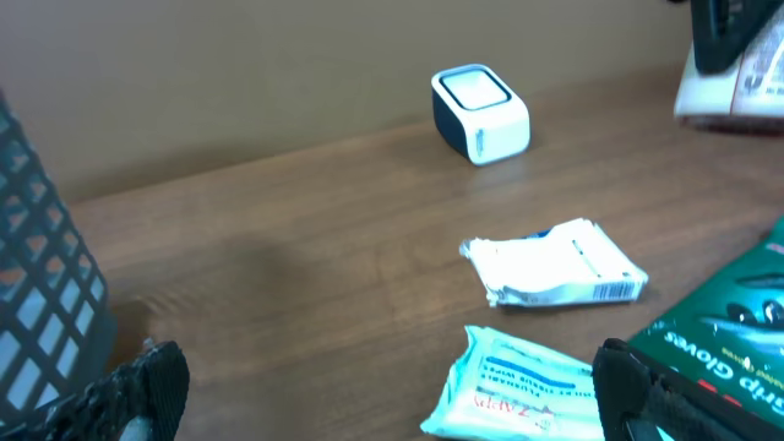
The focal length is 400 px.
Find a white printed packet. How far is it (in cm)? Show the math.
Pixel: (559, 267)
Opposite edges: (475, 267), (628, 258)
Span in pixels = sqrt((628 - 475)^2 + (267 - 258)^2) = 153 px
Actual span: about 11.9 cm
Distance = focal length * actual span / span in pixels = 400 * 11.9 / 153 = 31.1 cm
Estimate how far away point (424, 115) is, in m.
0.634
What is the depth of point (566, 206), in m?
0.403
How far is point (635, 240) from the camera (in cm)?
35.0
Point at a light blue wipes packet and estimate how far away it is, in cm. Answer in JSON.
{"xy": [518, 396], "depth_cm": 21.2}
